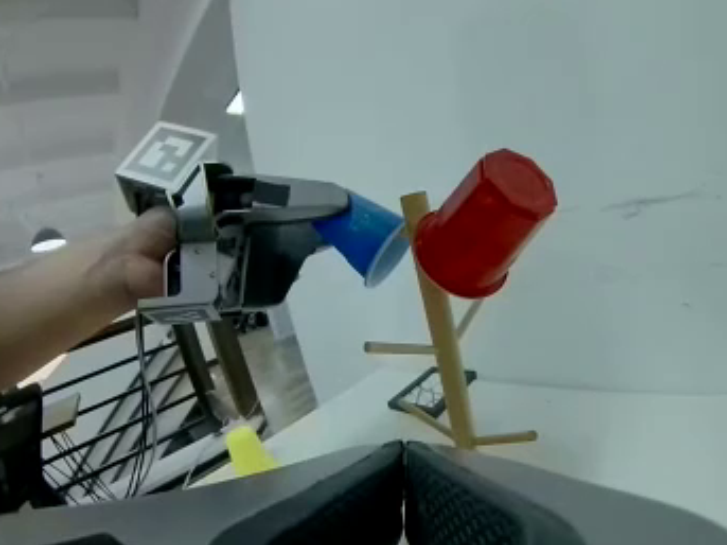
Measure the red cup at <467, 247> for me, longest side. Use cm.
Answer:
Looks like 9.3 cm.
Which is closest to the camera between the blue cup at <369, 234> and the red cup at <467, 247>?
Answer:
Looks like the red cup.
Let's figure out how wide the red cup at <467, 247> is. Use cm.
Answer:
Around 5.1 cm across.
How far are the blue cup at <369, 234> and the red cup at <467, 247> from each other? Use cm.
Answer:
They're about 9.7 cm apart.
